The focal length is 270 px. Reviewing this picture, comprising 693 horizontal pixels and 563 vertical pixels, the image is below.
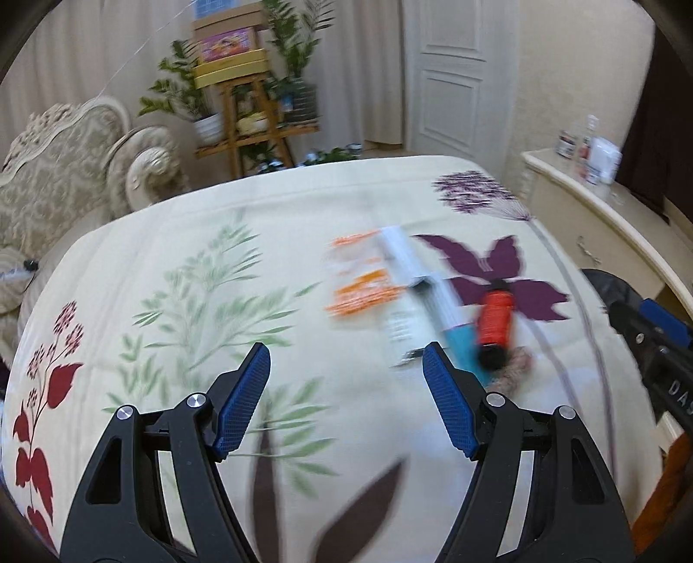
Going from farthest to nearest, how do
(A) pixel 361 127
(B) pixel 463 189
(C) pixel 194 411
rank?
(A) pixel 361 127 > (B) pixel 463 189 > (C) pixel 194 411

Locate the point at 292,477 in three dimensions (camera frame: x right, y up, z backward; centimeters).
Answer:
(-2.9, -10.5, -11.2)

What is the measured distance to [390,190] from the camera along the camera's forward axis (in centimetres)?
29.2

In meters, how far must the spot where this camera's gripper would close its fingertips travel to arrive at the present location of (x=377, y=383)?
0.036

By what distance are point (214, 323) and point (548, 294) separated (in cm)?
26.7

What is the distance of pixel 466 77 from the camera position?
113.8 centimetres

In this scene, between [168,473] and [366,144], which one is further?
[366,144]

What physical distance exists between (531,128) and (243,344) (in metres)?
1.579

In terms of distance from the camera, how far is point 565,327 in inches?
5.98

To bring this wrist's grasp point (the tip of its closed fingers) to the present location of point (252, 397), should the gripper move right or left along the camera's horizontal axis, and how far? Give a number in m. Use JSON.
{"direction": "left", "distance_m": 0.036}

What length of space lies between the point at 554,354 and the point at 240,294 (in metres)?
0.243

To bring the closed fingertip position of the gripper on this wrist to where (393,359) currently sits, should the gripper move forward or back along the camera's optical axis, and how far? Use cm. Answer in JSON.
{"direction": "forward", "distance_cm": 2.7}

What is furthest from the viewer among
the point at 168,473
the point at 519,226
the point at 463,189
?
the point at 463,189

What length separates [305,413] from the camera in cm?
13.8

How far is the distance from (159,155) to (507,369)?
3.312ft

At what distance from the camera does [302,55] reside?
2.640 feet

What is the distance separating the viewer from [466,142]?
1.430 metres

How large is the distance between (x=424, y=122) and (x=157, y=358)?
204.9 cm

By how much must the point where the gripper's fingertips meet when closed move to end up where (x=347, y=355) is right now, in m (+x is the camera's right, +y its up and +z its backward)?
(0.000, -0.012, -0.031)

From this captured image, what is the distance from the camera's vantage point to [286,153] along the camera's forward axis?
3.526 feet

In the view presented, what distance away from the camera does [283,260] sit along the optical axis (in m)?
0.225

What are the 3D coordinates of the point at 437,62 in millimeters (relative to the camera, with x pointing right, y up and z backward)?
(587, 1418, -1239)

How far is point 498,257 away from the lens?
0.209m

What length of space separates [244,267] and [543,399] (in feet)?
0.827

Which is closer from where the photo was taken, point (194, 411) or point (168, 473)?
point (194, 411)

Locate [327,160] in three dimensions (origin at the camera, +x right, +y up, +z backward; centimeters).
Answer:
(-9.5, 57.5, -120.2)
